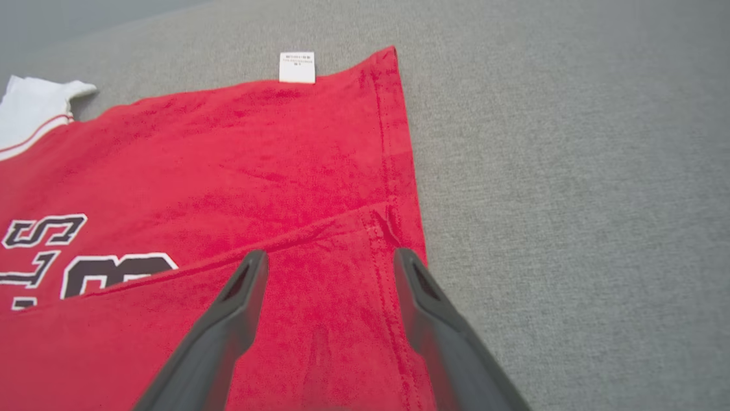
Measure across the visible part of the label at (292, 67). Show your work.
Real size ≈ 2.6 cm
Endpoints: (279, 67), (315, 67)
Size in the image = 315 - 279 = 36 px
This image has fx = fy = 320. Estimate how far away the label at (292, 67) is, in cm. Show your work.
Distance from the camera = focal length * real size / size in the image = 320 * 2.6 / 36 = 23.1 cm
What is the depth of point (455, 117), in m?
0.21
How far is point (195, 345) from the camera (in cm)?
7.2
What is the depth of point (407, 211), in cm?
18.0
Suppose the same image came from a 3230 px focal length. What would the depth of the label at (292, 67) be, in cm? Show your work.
Distance from the camera = focal length * real size / size in the image = 3230 * 2.6 / 36 = 233.3 cm
